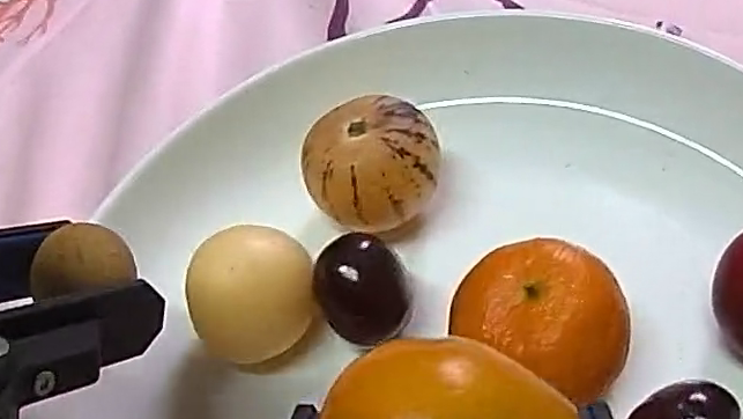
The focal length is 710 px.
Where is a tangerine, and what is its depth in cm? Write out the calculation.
Location: (539, 316)
Opposite edges: (473, 267), (628, 353)
Apparent span = sqrt((628 - 473)^2 + (353 - 267)^2) = 177 px
Physical span: about 4.3 cm
Distance = focal length * physical span / apparent span = 710 * 4.3 / 177 = 17.2 cm
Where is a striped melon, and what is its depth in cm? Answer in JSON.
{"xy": [371, 162], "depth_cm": 19.7}
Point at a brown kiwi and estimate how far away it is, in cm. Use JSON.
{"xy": [80, 261], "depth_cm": 14.8}
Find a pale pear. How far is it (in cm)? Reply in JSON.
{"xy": [250, 293], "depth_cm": 18.0}
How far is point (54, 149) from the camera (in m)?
0.279
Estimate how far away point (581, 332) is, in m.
0.160
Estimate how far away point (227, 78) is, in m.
0.287
